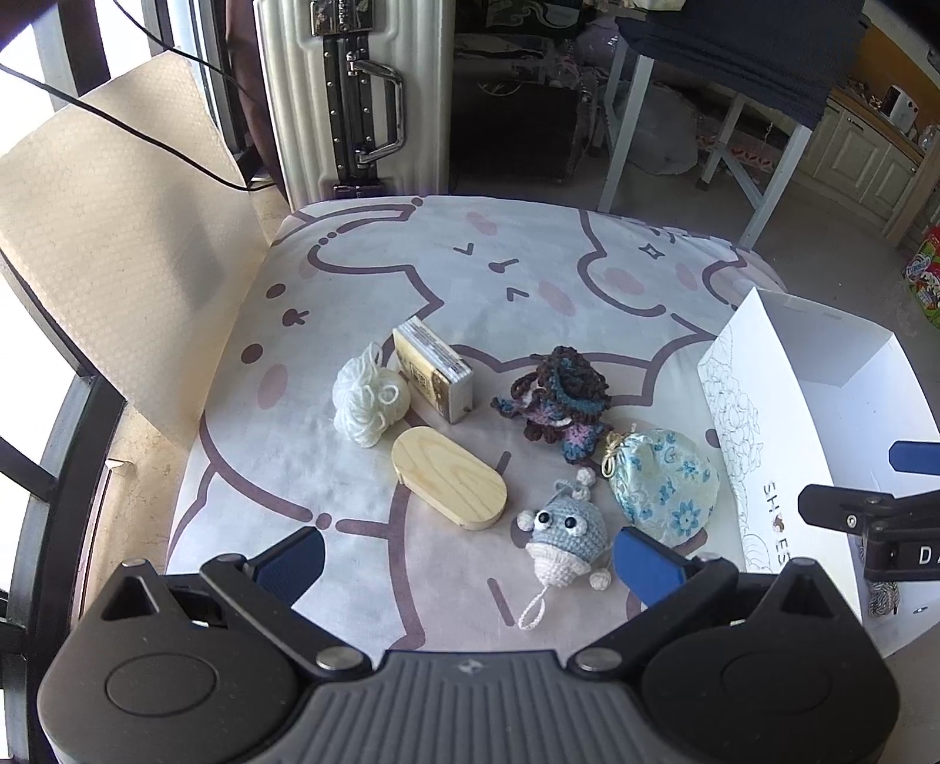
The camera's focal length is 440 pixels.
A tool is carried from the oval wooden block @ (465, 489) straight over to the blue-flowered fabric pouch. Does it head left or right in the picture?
right
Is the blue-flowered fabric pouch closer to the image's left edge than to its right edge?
no
